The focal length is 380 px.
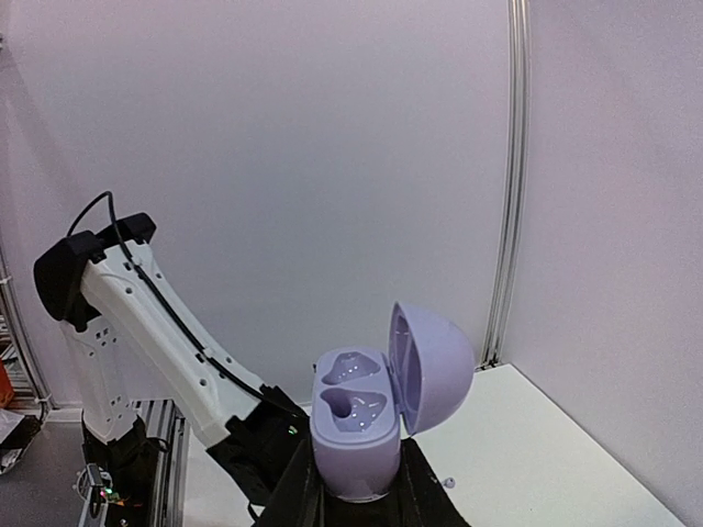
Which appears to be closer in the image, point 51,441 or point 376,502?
point 376,502

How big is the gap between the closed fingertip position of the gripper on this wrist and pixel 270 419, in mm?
217

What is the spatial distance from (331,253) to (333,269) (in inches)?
1.24

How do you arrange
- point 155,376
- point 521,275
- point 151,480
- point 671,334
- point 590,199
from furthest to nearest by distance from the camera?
point 521,275, point 590,199, point 151,480, point 671,334, point 155,376

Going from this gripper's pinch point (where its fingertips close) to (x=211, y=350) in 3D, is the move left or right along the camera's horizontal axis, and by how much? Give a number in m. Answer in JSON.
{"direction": "left", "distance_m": 0.116}

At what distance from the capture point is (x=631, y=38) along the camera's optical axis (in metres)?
0.390

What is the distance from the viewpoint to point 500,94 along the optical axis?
657mm

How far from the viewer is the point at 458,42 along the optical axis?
23.66 inches

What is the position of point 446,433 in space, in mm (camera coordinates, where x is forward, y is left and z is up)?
(604, -165, -303)

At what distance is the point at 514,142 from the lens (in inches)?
26.94

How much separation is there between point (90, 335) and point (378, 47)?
599 mm

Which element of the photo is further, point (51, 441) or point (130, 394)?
point (130, 394)

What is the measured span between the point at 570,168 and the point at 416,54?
13.46 inches

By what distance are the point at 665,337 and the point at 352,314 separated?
1.825ft

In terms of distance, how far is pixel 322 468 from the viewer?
0.235 ft

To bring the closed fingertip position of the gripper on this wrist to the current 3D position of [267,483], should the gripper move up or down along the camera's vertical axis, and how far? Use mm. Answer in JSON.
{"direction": "down", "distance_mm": 118}

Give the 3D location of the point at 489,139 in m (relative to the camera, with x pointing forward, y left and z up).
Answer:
(0.682, -0.269, 0.242)

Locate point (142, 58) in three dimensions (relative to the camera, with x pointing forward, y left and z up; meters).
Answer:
(0.472, 0.337, 0.325)

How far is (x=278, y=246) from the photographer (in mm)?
637

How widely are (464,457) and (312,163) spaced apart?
0.551 m

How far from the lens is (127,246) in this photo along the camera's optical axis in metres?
0.282

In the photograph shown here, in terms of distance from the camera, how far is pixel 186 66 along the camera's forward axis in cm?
49.8

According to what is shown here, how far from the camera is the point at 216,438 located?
0.256 m

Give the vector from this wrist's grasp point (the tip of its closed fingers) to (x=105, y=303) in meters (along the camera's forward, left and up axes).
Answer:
(0.166, 0.203, 0.019)

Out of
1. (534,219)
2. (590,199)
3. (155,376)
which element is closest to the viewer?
(155,376)

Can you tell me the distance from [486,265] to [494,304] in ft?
0.339

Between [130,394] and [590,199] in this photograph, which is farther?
[130,394]
